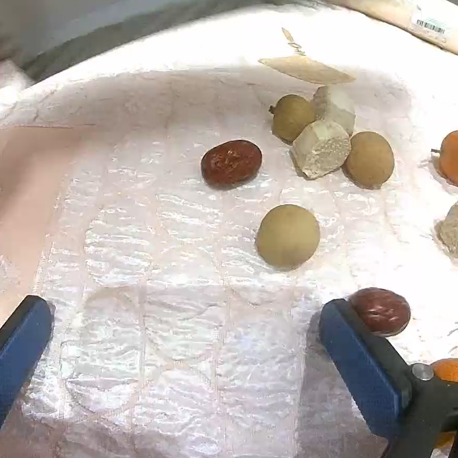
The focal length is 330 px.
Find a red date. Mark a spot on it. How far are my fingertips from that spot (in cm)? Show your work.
Where the fingertips would meet: at (183, 298), depth ≈ 13.1 cm
Red date: at (228, 164), depth ≈ 13.9 cm
Forward = object depth − fingertip depth = 13.9 − 13.1 = 0.8 cm
Right of the fingertips ≈ 1.9 cm
Down from the fingertips ≈ -5.6 cm
Straight-line distance = √(forward² + right² + down²) = √(0.8² + 1.9² + (-5.6)²) = 6.0 cm
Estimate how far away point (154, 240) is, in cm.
13.0
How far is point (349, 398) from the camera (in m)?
0.09
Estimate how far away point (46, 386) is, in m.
0.10
